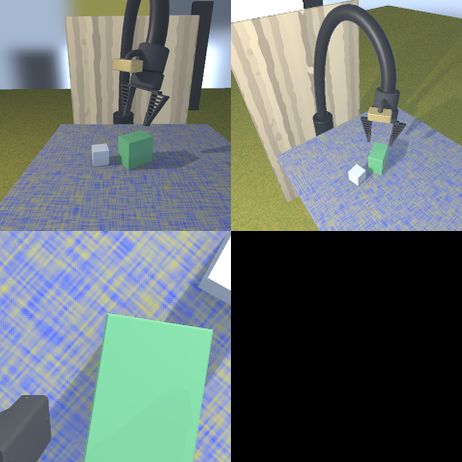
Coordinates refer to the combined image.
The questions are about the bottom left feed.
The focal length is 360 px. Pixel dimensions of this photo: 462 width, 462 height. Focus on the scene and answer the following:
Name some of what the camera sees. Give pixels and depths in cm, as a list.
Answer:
- block (146, 405): 16.1 cm

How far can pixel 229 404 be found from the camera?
0.228m

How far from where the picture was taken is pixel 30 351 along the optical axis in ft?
0.783

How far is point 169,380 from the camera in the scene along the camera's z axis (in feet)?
0.522

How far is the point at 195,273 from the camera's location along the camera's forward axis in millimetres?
227
